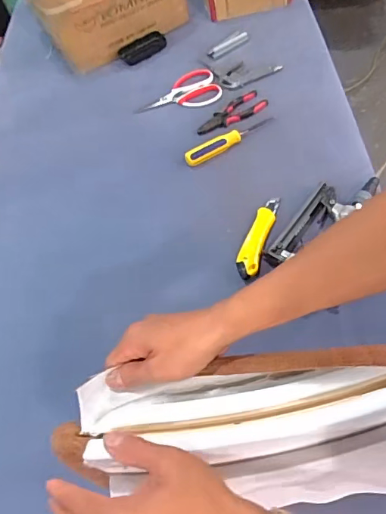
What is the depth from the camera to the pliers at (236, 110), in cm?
89.7
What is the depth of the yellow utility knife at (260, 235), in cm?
74.2
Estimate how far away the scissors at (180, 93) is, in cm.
93.9
